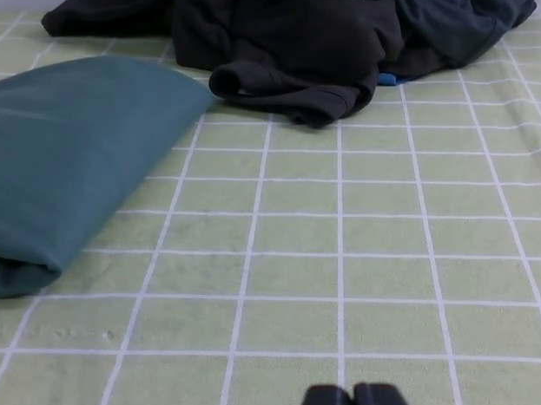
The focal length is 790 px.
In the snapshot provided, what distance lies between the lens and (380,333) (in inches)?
13.96

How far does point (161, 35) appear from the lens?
69.4 centimetres

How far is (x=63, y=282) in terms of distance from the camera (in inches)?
15.55

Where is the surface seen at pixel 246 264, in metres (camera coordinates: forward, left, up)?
(0.404, 0.012, -0.032)

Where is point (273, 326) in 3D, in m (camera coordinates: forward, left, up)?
(0.361, -0.001, -0.057)

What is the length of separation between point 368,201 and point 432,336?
0.122 meters

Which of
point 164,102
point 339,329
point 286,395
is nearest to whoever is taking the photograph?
point 286,395

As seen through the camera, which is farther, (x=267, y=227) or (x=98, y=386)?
(x=267, y=227)

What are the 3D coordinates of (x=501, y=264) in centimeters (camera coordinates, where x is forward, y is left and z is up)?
(39.6, -11.8, -3.2)

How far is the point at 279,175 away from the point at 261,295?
0.118 meters

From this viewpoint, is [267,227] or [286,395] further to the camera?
[267,227]

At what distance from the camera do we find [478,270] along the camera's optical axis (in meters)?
0.394

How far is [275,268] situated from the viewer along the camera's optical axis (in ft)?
1.313

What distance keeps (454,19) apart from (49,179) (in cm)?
33.2

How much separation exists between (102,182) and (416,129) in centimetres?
22.3

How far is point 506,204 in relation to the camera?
1.467ft

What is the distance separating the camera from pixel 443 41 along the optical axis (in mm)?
594

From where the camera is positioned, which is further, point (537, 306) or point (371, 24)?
point (371, 24)

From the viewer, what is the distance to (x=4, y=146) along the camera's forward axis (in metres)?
0.420

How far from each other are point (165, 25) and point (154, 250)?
12.46 inches

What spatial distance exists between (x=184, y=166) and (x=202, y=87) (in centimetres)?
7.6

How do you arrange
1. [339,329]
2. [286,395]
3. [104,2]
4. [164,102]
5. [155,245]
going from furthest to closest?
[104,2], [164,102], [155,245], [339,329], [286,395]

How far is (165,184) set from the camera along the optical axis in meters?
0.475
